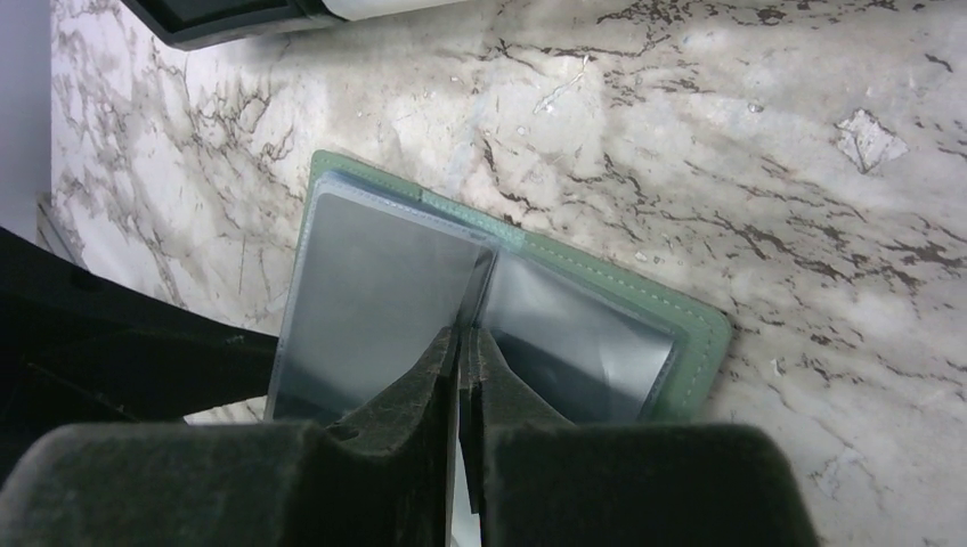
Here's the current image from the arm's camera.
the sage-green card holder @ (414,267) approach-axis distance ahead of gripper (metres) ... 0.021
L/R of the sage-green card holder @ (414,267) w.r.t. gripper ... left
